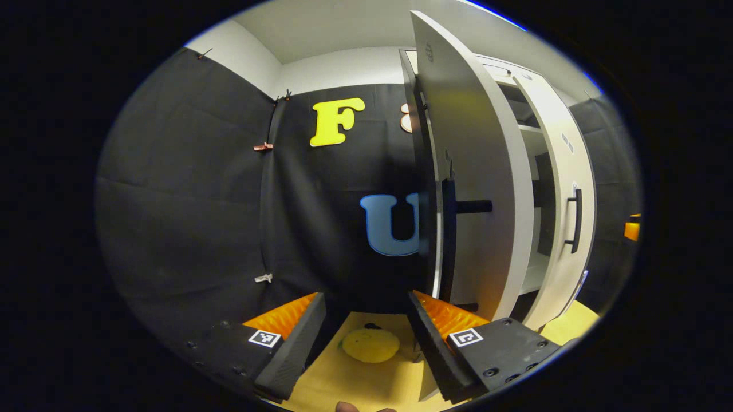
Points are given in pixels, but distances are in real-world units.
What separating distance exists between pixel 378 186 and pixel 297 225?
0.424 metres

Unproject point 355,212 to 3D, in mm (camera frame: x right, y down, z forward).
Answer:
(-45, 22, 812)

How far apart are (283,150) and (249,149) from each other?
180mm

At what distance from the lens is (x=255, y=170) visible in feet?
2.413

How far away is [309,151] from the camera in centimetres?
82.4

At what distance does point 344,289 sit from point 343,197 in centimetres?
51.0

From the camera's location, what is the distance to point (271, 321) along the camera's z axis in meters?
0.082

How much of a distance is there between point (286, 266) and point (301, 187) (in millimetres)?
441

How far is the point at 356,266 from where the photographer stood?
81.0cm

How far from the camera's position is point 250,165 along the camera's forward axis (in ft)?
2.309

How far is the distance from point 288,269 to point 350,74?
1290mm

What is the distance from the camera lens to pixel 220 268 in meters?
0.486

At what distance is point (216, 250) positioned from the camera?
19.21 inches

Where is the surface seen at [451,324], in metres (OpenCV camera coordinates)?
(0.051, 0.078, 0.079)

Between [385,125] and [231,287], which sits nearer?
[231,287]

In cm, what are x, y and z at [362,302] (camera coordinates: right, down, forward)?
(-1.9, 53.9, 80.7)

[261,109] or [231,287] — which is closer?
[231,287]

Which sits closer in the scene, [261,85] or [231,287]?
[231,287]

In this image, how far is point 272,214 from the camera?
2.573 feet

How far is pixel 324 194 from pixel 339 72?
88.4 centimetres

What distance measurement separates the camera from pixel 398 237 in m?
0.801
